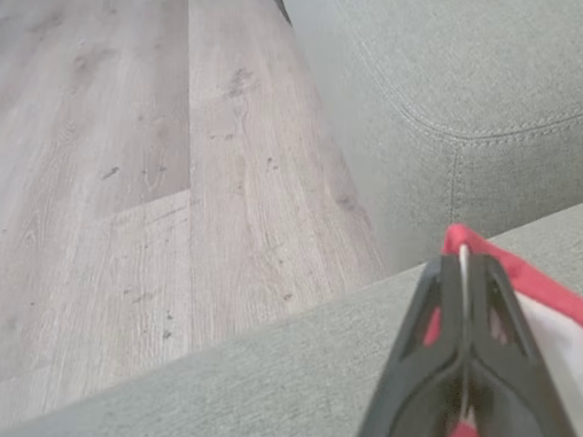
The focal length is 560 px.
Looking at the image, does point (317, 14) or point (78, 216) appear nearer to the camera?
point (317, 14)

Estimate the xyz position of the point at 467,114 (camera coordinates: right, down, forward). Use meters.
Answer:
(0.120, -0.074, 0.377)

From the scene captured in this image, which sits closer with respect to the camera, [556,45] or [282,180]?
[556,45]

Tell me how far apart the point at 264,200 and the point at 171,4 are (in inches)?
47.28

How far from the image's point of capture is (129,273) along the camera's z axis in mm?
938

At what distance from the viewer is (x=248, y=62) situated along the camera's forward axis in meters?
1.422

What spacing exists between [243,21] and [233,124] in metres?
0.564

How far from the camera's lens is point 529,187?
1.158ft

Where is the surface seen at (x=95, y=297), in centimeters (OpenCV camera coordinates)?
(-27.1, 11.5, 91.8)

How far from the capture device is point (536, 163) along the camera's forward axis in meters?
0.350

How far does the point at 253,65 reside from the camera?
1396 millimetres

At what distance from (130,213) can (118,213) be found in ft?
0.077

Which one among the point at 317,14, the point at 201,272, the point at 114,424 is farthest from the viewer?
the point at 201,272

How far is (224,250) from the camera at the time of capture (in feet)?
2.973

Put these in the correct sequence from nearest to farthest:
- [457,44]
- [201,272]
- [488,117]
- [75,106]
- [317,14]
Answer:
1. [488,117]
2. [457,44]
3. [317,14]
4. [201,272]
5. [75,106]

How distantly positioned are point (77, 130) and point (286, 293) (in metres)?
0.799

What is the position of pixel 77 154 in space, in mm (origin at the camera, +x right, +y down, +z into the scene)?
(-413, -129, 1293)

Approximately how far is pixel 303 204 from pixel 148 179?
0.343 metres

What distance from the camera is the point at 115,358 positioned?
811mm

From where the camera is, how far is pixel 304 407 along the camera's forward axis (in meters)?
0.203

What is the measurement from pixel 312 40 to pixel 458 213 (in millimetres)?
434

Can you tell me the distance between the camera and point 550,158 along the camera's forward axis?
0.348 meters

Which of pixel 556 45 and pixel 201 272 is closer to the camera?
pixel 556 45
